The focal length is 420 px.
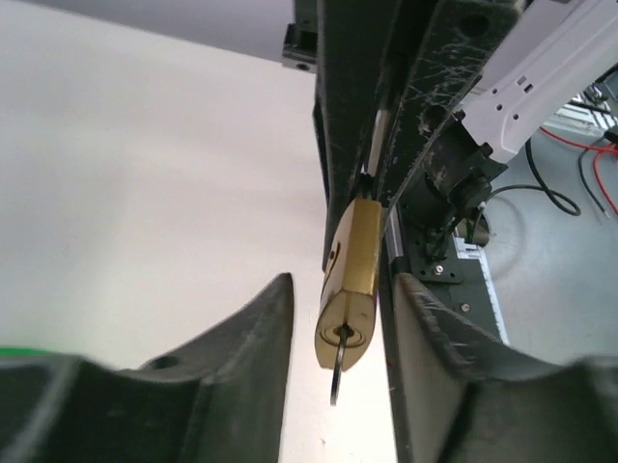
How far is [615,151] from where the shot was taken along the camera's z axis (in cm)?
73.8

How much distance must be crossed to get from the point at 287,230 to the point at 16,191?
0.262 meters

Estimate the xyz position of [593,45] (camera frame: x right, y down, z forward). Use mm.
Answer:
(243, -159, 330)

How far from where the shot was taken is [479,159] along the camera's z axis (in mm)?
396

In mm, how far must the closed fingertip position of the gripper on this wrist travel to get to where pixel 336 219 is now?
26

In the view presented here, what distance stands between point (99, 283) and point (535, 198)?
0.591 m

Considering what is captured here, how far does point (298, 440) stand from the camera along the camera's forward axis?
36.1 centimetres

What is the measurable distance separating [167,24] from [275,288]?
0.628 m

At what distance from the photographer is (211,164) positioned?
497 millimetres

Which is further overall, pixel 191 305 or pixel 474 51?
pixel 191 305

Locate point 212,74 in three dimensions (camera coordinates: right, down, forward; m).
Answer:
(-0.129, -0.214, 0.579)

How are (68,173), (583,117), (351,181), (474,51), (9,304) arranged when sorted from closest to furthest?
1. (474,51)
2. (351,181)
3. (9,304)
4. (68,173)
5. (583,117)

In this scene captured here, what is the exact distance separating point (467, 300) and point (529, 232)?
17.7 centimetres

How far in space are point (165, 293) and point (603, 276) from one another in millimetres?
582

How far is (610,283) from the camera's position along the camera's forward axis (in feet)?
1.824

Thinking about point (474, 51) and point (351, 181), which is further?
point (351, 181)

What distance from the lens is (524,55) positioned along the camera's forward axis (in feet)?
1.253

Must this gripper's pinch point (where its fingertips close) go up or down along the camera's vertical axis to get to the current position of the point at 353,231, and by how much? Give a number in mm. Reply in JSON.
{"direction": "up", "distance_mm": 18}

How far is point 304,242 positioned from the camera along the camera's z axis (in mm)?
471

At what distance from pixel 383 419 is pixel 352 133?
33.1cm

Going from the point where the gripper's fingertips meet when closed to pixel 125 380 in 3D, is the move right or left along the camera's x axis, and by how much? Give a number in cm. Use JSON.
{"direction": "left", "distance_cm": 3.1}

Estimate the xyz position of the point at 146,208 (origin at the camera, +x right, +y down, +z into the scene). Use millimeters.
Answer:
(-166, -23, 446)

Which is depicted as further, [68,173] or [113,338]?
[68,173]

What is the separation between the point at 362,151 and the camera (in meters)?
0.144

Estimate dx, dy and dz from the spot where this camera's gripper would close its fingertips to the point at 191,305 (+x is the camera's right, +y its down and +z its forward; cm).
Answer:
(-12.2, 5.1, 25.4)

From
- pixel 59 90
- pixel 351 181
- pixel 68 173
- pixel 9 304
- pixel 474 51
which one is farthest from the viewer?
pixel 59 90

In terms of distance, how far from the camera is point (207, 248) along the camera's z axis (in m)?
0.438
